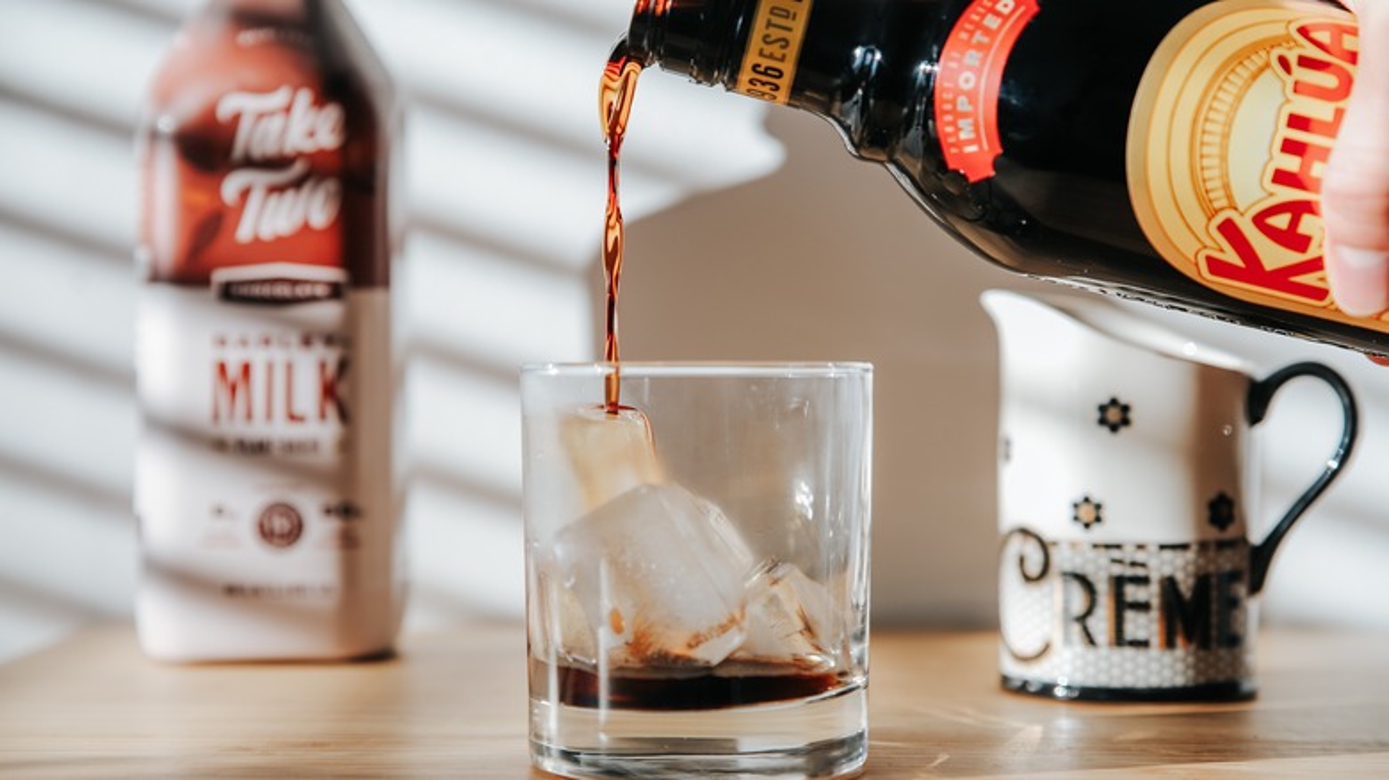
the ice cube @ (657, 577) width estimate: 44 mm
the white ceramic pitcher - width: 111 mm
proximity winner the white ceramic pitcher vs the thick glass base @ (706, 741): the thick glass base
